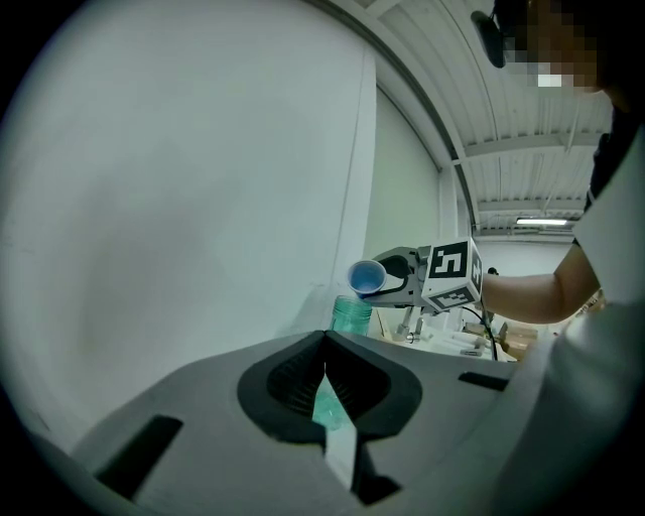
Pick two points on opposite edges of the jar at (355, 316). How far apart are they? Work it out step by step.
True size: about 6.0 cm
Edge pixels: (332, 311), (369, 319)
Size in the image = sqrt((369 - 332)^2 + (319 - 311)^2) = 38 px
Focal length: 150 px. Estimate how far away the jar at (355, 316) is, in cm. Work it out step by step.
Depth = focal length * true size / size in the image = 150 * 6.0 / 38 = 23.7 cm
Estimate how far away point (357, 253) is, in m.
0.404
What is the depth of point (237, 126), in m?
0.214
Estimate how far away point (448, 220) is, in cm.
141.5
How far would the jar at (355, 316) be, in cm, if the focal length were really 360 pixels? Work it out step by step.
Depth = focal length * true size / size in the image = 360 * 6.0 / 38 = 56.8 cm
